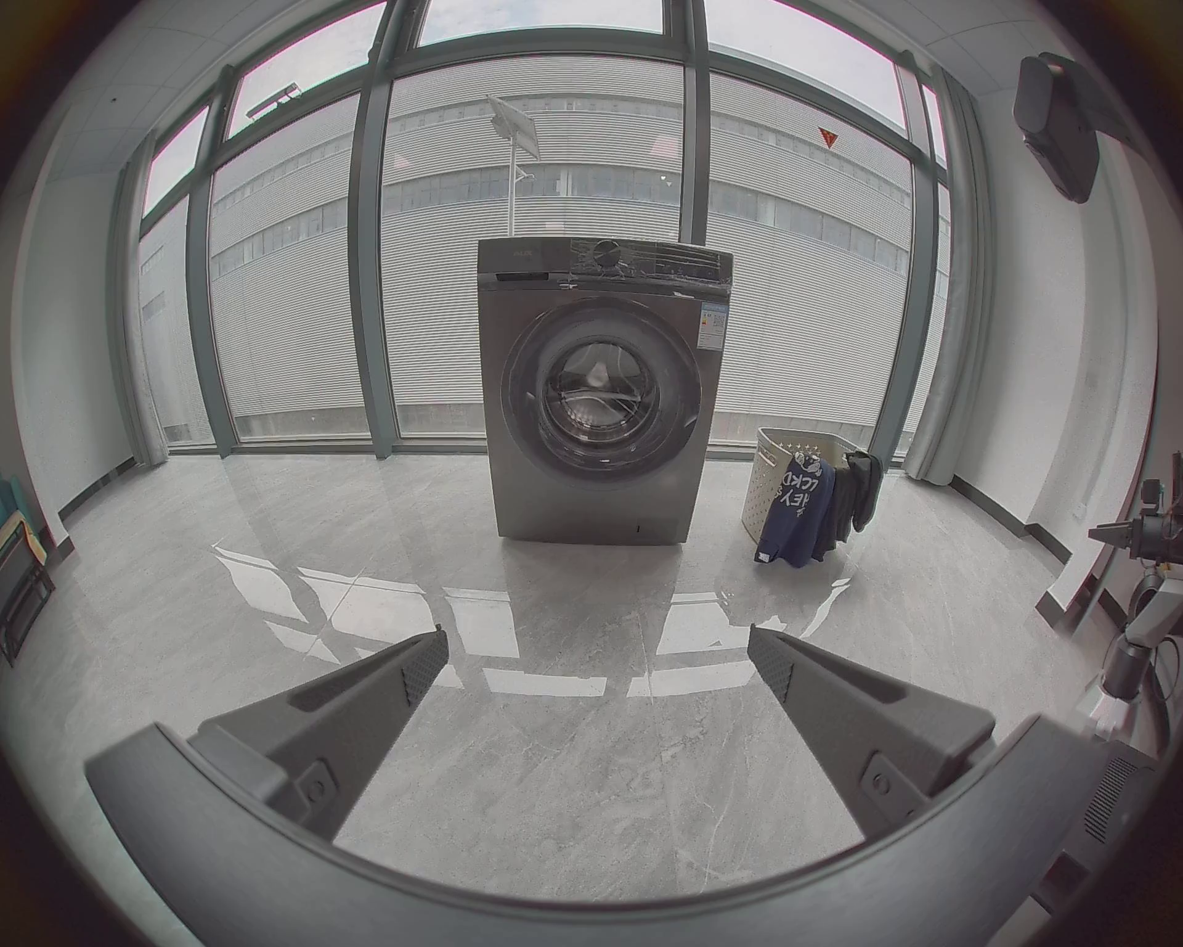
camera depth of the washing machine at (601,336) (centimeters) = 71.0
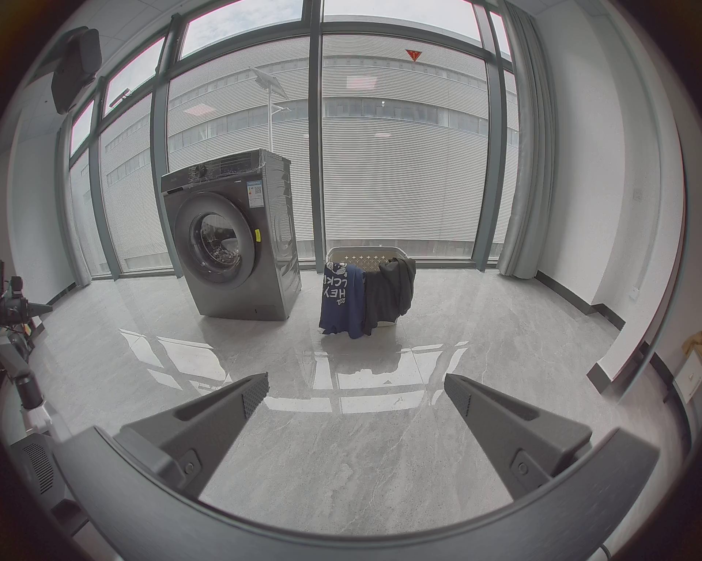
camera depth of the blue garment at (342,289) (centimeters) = 80.1
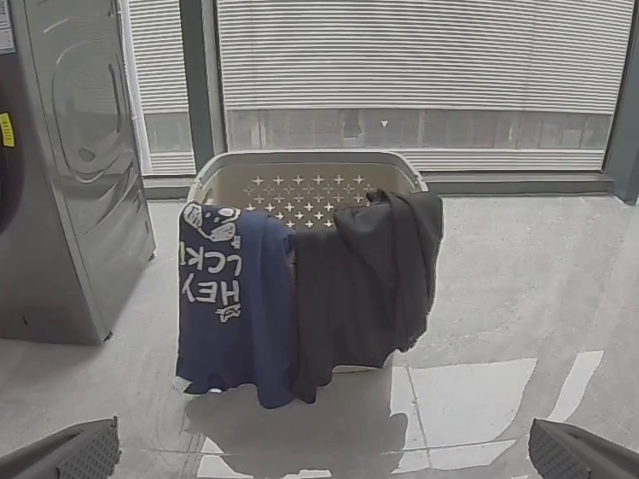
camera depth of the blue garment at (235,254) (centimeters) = 63.4
